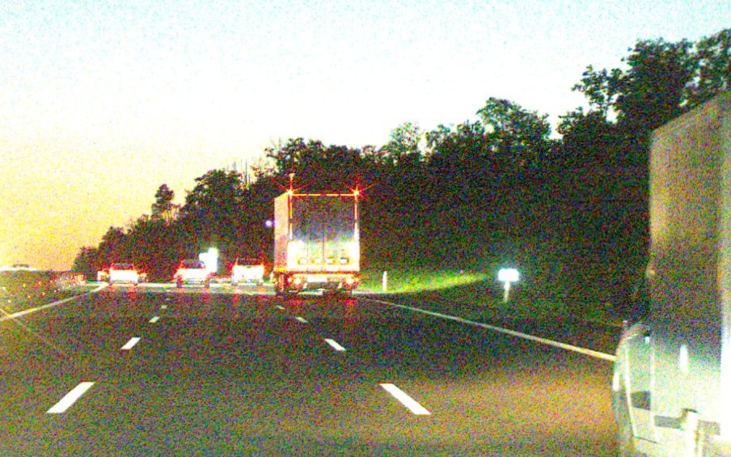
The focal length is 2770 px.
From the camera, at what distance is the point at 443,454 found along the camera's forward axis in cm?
2089

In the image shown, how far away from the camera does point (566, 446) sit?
21.4 m

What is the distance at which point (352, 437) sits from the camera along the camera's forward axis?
22.3m

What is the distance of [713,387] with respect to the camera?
51.4ft

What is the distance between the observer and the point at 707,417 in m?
15.8

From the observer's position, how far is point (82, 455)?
1999 centimetres

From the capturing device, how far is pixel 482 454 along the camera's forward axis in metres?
20.6
